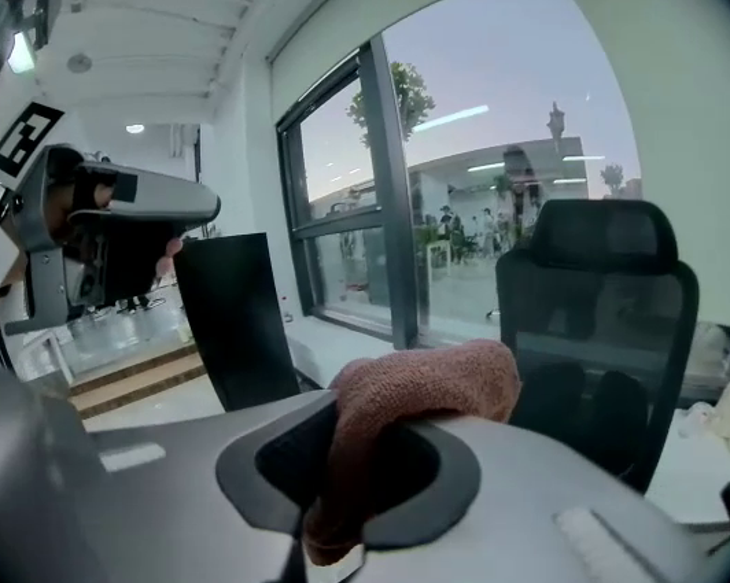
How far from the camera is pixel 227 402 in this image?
769mm

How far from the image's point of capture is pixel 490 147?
54.5 cm

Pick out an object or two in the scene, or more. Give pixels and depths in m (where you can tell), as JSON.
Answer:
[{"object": "chair", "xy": [604, 314]}, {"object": "cloth", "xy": [419, 388], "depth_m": 0.078}]

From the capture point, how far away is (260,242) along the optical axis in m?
0.834

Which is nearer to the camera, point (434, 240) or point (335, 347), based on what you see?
point (434, 240)

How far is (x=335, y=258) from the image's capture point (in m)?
1.406

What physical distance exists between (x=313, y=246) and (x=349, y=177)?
2.146ft

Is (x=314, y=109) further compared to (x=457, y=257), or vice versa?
(x=314, y=109)

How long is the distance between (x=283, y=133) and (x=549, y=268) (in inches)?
69.73

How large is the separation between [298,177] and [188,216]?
1.499 m

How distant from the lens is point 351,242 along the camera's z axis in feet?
4.058

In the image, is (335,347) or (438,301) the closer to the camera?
(438,301)

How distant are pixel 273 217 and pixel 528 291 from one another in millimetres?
1539

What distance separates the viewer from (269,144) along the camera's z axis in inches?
50.02

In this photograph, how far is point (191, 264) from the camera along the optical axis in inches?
24.96

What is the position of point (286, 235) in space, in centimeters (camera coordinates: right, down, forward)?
(-59.9, -42.8, 148.4)

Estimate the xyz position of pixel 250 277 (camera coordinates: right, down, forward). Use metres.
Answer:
(-0.494, -0.058, 0.822)

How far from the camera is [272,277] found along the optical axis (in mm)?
900
